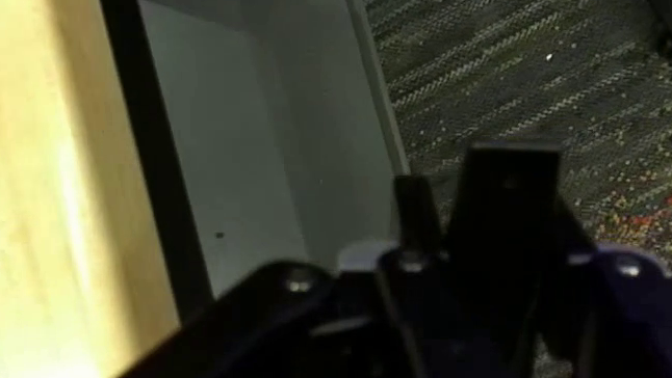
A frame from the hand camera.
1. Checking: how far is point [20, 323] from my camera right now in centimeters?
Roughly 22.3 cm from the viewpoint.
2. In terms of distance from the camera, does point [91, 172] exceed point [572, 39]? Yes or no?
No.
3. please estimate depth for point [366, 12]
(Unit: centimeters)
About 128.7 cm.
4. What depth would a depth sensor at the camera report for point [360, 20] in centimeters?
Somewhere near 132.0 cm.
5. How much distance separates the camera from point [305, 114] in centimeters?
Approximately 136.2 cm.
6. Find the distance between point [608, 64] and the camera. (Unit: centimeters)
Close to 117.0 cm.
